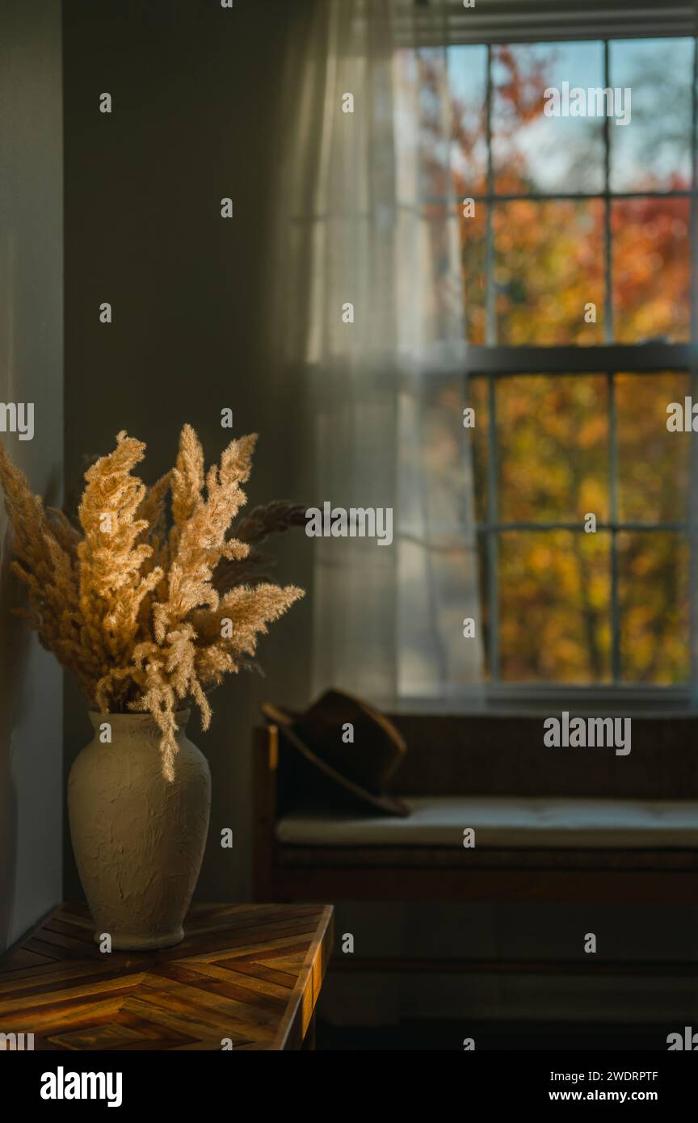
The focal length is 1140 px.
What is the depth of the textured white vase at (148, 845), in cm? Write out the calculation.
Opposite edges: (139, 715), (139, 949)
True size: about 34.5 cm
Size in pixels = 949 - 715 = 234 px
Distance from the camera = focal length * true size / size in pixels = 1140 * 34.5 / 234 = 168.1 cm
